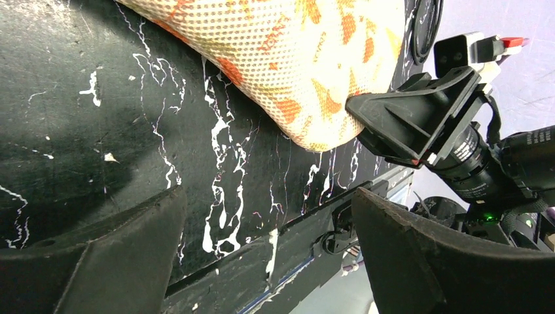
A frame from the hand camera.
**Question:** Say the depth of the point at 238,61. In m, please.
**Answer:** 0.153 m.

**Question:** What's the depth to the point at 353,22, in m?
**Answer:** I'd say 0.200 m.

**Question:** Depth reading at the point at 466,114, in m?
**Answer:** Around 0.252 m.

**Question:** Pick the farther one: the point at 552,156 or the point at 92,218.
**Answer:** I'd go with the point at 552,156.

**Question:** Please estimate how far the point at 466,114 lies from the point at 238,61. In m, please.
**Answer:** Around 0.217 m.

